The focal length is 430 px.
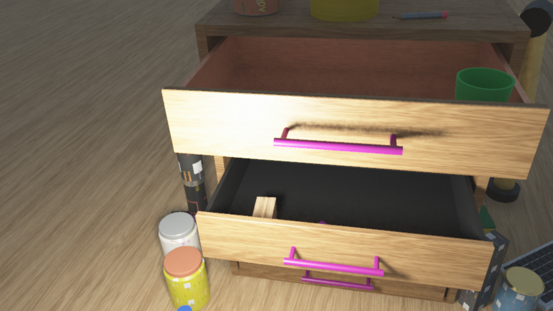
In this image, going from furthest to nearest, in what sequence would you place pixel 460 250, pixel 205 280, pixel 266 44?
pixel 205 280 → pixel 266 44 → pixel 460 250

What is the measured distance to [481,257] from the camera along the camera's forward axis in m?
0.642

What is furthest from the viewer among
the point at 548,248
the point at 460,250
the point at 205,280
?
the point at 548,248

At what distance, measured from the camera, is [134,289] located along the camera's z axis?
1.034 meters

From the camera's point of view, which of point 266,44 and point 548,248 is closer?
point 266,44

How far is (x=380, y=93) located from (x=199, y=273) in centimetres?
52.8

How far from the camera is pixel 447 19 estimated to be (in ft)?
2.240

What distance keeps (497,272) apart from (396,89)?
453 millimetres

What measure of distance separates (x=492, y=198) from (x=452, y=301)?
0.412 metres

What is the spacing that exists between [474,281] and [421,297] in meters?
0.309

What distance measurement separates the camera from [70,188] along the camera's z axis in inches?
54.24

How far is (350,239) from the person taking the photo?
0.674 meters

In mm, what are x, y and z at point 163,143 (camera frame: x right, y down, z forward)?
(-409, -44, 1578)

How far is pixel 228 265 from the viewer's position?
1.085 metres

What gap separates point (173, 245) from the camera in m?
0.977

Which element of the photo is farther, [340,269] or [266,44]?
[266,44]

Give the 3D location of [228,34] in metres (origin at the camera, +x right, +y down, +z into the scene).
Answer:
(-0.080, -0.199, 0.716)

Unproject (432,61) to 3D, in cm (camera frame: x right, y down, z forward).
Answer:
(27.8, -16.8, 77.6)

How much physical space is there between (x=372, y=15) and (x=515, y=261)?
71.5 centimetres

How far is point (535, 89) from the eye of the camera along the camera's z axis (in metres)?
1.069

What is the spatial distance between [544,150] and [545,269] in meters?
0.577

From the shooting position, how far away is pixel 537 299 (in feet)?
2.814

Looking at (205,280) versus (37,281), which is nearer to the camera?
(205,280)
